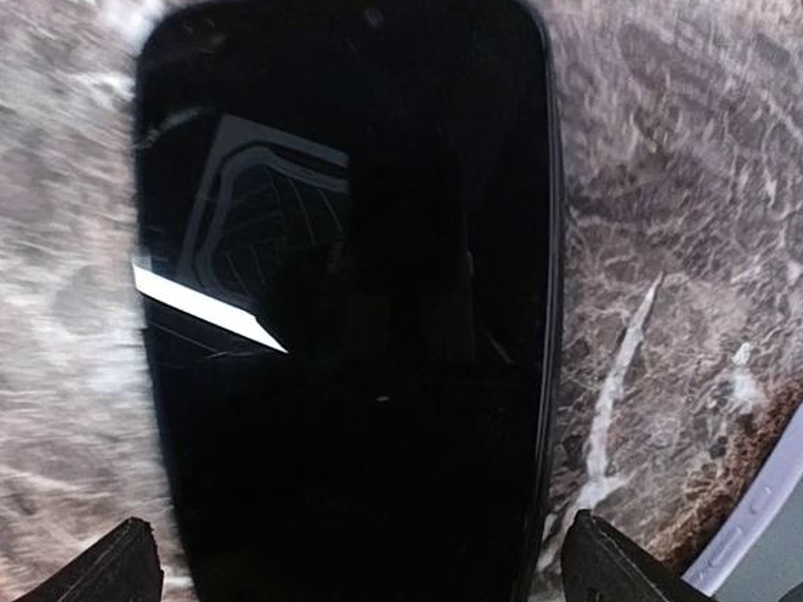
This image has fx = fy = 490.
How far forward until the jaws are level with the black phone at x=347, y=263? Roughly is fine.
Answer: 20 millimetres
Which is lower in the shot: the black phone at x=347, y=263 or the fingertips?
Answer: the fingertips
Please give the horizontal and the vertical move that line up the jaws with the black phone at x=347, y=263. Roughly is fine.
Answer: 3 millimetres to the left; 56 millimetres up
